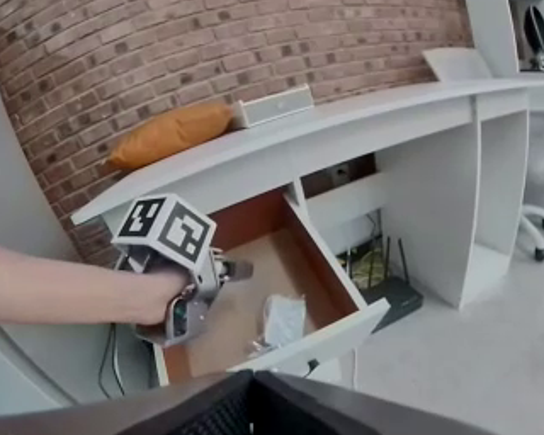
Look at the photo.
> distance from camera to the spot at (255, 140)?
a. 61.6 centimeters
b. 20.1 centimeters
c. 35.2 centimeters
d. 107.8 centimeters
c. 35.2 centimeters
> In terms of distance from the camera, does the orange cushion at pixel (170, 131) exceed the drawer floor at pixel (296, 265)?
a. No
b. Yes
b. Yes
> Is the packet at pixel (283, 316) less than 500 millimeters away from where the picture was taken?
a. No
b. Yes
b. Yes
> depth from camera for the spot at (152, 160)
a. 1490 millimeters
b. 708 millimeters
b. 708 millimeters
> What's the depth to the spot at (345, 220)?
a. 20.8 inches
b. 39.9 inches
b. 39.9 inches
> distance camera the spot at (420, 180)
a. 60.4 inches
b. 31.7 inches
b. 31.7 inches
